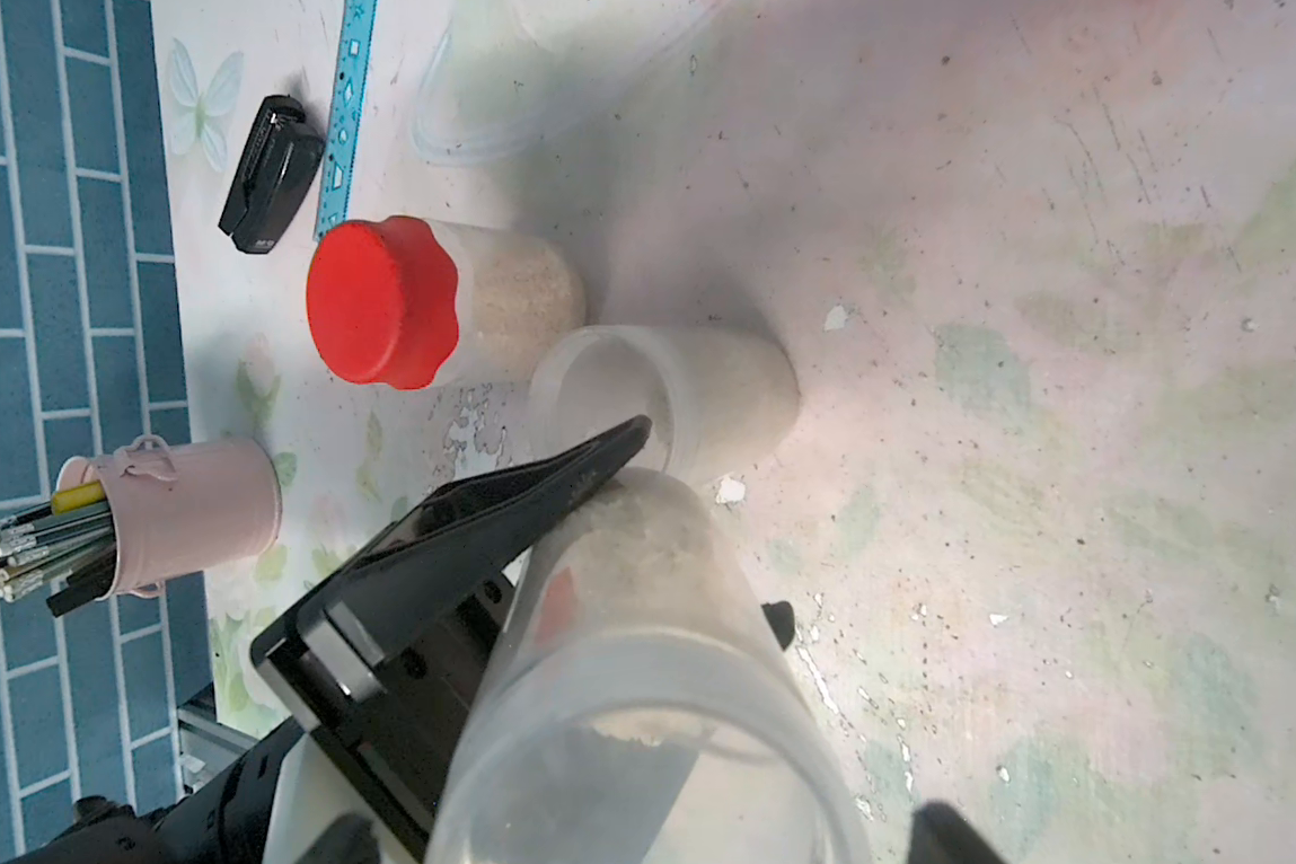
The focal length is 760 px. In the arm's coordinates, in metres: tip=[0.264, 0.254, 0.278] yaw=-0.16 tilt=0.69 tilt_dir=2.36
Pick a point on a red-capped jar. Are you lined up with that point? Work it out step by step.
Red-capped jar: pixel (438, 305)
Going straight down, the gripper lands at: (988, 493)
Offset right in the picture ≈ -0.199 m
Offset up in the picture ≈ 0.071 m
Picture right, in the arm's axes = (cos(yaw), sin(yaw)) = (cos(-0.16), sin(-0.16)) = (0.987, -0.159)
Picture up, in the arm's axes = (-sin(yaw), cos(yaw)) = (0.159, 0.987)
Move = offset right × picture right + offset up × picture up = -0.199 × (0.987, -0.159) + 0.071 × (0.159, 0.987) = (-0.185, 0.102) m
New position = tip + move = (0.264, 0.254) + (-0.185, 0.102) = (0.079, 0.356) m
Distance to move = √((-0.185)² + 0.102²) = 0.211 m
Lined up (within 0.02 m)? 0.211 ≥ 0.02, so no
